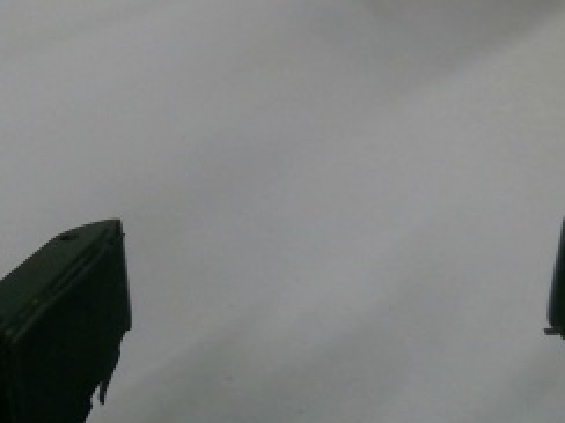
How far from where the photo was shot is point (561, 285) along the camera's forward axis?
88 mm

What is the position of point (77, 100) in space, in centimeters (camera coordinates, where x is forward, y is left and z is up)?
(18.9, 7.7, 4.2)

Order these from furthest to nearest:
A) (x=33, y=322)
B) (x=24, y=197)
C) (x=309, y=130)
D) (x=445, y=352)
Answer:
(x=309, y=130) → (x=24, y=197) → (x=445, y=352) → (x=33, y=322)

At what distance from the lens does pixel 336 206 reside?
16.0cm

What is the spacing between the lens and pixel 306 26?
0.220 meters

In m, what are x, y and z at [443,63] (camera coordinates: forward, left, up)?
(0.206, -0.066, 0.061)

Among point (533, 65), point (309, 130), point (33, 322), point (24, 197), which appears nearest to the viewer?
point (33, 322)

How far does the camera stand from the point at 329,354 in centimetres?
13.0

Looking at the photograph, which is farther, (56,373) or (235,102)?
(235,102)

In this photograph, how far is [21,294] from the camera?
6.8 cm

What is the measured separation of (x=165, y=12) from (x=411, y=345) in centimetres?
17.8

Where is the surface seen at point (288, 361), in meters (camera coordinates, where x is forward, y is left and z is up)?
(0.129, -0.002, -0.039)

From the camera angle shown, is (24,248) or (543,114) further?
(543,114)

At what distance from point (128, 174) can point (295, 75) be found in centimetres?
7.7

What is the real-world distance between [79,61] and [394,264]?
0.487ft

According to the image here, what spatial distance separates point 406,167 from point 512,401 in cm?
7.9

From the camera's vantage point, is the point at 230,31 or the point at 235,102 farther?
the point at 230,31

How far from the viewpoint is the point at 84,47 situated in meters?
0.208

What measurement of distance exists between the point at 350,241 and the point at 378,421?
0.172 feet

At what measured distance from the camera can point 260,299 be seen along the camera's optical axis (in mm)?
140

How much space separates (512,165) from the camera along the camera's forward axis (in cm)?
17.2

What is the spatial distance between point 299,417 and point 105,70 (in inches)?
5.97

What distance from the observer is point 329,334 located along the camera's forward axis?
0.438 ft
